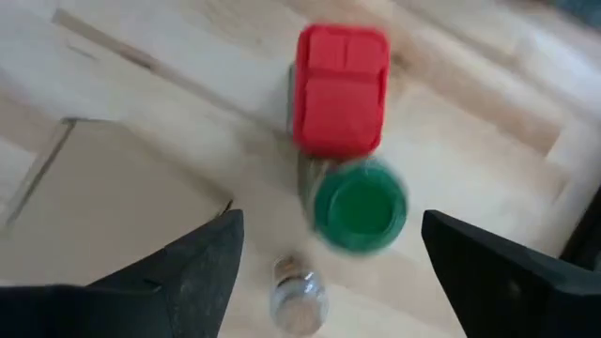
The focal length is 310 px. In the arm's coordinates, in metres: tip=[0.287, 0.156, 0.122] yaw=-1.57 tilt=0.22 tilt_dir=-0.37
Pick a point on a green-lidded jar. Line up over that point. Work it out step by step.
Green-lidded jar: pixel (357, 208)
Where the gripper would land: (325, 203)
Gap right in the image ≈ 0.014 m
Gap up in the image ≈ -0.003 m
Image right, in the arm's axes = (cos(yaw), sin(yaw)) = (cos(-1.57), sin(-1.57)) = (0.001, -1.000)
Image up, in the arm's axes = (-sin(yaw), cos(yaw)) = (1.000, 0.001)
Move = gap right × image right + gap up × image up = 0.014 × (0.001, -1.000) + (-0.003) × (1.000, 0.001) = (-0.003, -0.014) m
Goal = tip + move = (0.287, 0.156) + (-0.003, -0.014) = (0.284, 0.142) m
Length of the move = √((-0.003)² + (-0.014)²) = 0.014 m
Lined up before the move (within 0.02 m)? 0.014 < 0.02, so yes
